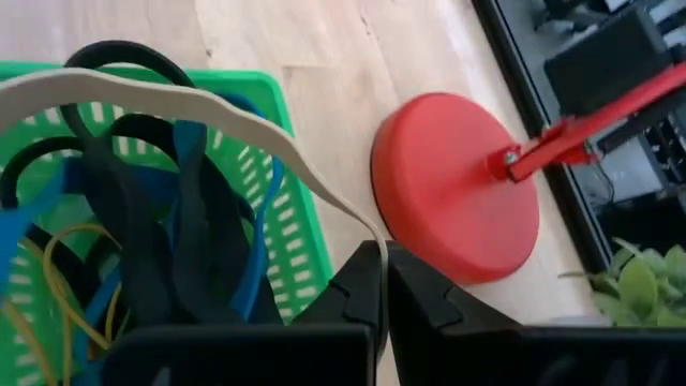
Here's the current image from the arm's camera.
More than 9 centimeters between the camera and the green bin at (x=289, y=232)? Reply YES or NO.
YES.
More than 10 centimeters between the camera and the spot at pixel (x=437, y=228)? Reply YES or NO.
YES.
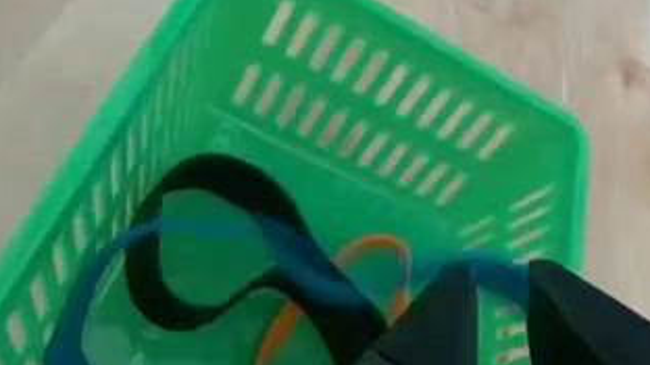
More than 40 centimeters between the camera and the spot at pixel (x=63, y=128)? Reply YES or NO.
NO.
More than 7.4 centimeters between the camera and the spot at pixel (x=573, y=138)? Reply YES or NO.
YES.
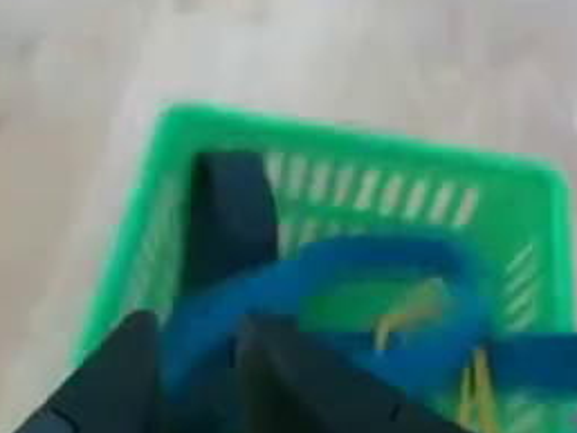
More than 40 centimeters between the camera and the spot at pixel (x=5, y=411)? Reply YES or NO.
NO.
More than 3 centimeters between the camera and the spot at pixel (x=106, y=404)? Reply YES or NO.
YES.
